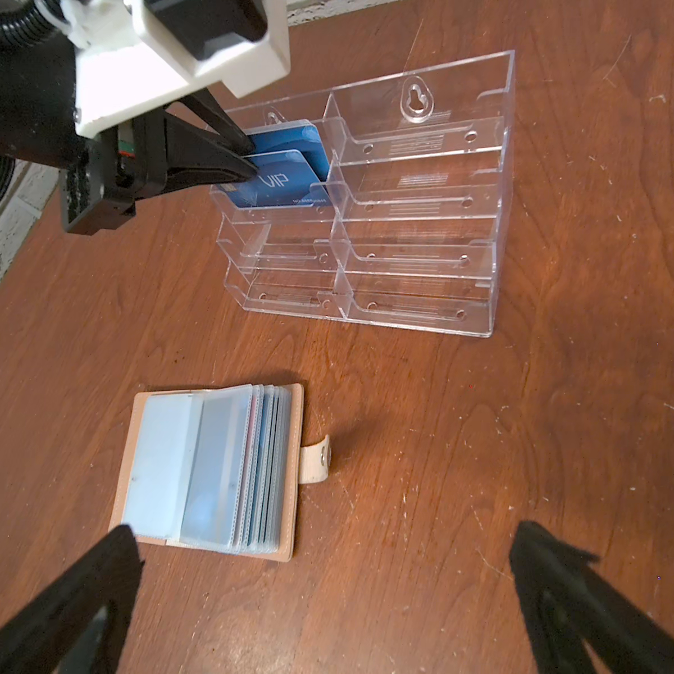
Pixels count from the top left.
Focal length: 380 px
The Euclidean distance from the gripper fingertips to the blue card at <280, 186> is two hundred twenty-five millimetres.
